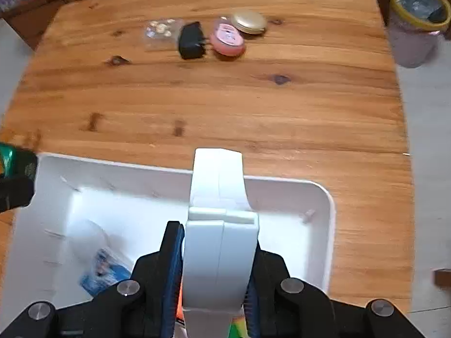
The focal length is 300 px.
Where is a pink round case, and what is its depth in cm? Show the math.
Location: (228, 42)
Edges: (213, 31), (243, 51)
Size in pixels = sqrt((243 - 213)^2 + (51 - 31)^2) = 36 px
Actual size: about 4.8 cm
Depth = focal length * actual size / size in pixels = 300 * 4.8 / 36 = 40.0 cm
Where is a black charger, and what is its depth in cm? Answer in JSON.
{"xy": [190, 41], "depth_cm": 39.5}
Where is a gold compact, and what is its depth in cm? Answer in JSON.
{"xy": [251, 22], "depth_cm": 39.2}
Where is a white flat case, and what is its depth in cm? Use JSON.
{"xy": [218, 227], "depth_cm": 7.7}
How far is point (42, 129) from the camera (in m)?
0.422
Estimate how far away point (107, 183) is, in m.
0.328
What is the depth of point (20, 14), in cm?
109.3
